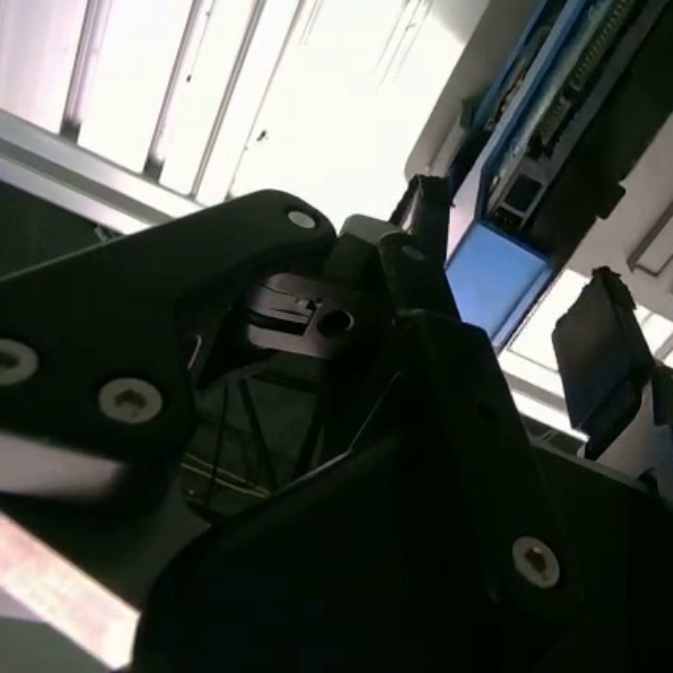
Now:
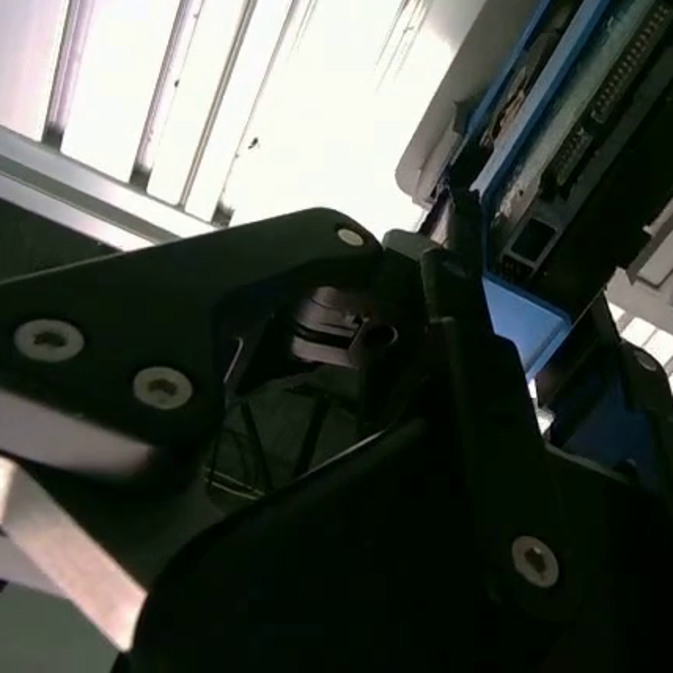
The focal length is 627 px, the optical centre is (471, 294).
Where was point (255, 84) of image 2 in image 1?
[264, 78]
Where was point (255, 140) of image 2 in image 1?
[263, 133]
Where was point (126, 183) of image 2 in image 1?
[139, 174]
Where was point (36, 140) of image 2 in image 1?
[54, 133]
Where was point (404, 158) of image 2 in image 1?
[413, 154]
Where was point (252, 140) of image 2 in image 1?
[260, 133]
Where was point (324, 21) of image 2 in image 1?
[331, 17]
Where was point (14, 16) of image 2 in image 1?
[34, 14]
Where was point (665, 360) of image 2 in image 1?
[662, 344]
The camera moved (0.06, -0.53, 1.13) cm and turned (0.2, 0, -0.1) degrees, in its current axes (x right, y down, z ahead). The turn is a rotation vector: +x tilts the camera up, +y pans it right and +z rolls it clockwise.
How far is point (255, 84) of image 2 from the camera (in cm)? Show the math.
Same point in image 1: (264, 78)
Lens distortion: small
With the camera's turn undone = (264, 78) rotated by (-0.2, 0, 0.1) degrees = (265, 80)
Disparity in x = 265 - 255 = 10 px
Pixels from centre = 265 - 471 = -206 px
Depth = (focal length * move right - pixels from centre * move ahead) / disparity = (627 * 0.06 - (-206) * 1.13) / 10 = (37.62 - (-232.78)) / 10 = 270.4 / 10 = 27.0 cm
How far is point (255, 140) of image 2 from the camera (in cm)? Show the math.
Same point in image 1: (263, 133)
Lens distortion: small
With the camera's turn undone = (263, 133) rotated by (-0.2, 0, 0.1) degrees = (263, 135)
Disparity in x = 263 - 255 = 8 px, too small to triangulate
Depth by eye ~ 28.0 cm
